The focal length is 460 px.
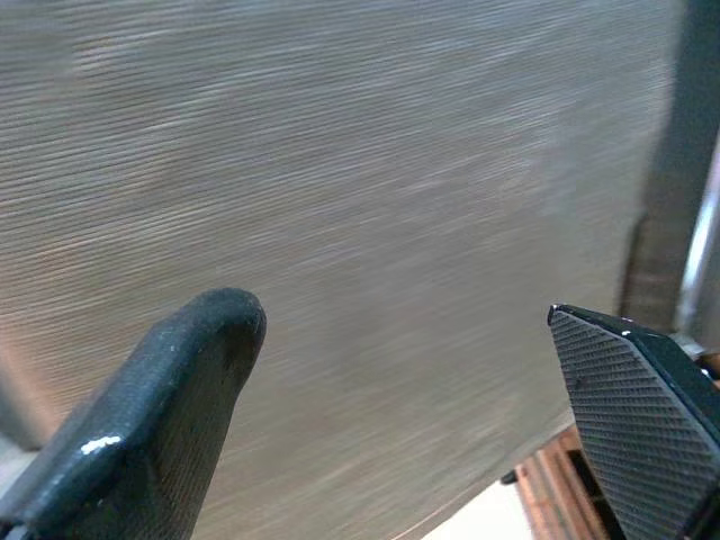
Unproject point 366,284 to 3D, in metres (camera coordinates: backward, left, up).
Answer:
(-0.187, -0.001, -0.006)

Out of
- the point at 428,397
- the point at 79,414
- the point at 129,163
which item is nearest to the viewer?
the point at 79,414

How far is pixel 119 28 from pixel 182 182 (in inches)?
1.62

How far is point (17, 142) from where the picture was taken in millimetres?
113

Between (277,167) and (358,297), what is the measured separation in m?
0.066

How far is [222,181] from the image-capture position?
0.140 meters

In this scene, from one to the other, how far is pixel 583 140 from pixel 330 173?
137 mm

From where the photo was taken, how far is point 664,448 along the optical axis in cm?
6.5

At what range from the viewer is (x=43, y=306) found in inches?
5.22

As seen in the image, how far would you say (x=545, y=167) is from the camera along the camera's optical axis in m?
0.215

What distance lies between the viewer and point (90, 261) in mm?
132

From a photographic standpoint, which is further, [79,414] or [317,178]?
[317,178]

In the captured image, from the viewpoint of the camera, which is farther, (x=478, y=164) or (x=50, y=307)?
(x=478, y=164)

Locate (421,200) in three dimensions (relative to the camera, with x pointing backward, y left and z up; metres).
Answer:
(-0.185, -0.023, 0.028)

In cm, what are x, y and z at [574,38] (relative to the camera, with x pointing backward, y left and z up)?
(-19.4, -8.9, 9.8)

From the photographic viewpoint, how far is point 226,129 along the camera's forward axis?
0.439 feet

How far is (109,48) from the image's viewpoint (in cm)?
11.3

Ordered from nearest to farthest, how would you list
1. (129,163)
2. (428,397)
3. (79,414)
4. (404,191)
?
(79,414) < (129,163) < (404,191) < (428,397)

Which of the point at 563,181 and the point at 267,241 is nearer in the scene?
the point at 267,241

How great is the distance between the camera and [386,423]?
23.5cm

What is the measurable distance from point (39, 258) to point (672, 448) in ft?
0.491

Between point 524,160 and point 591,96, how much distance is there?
0.153 feet

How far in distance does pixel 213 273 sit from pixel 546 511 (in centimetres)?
90.1
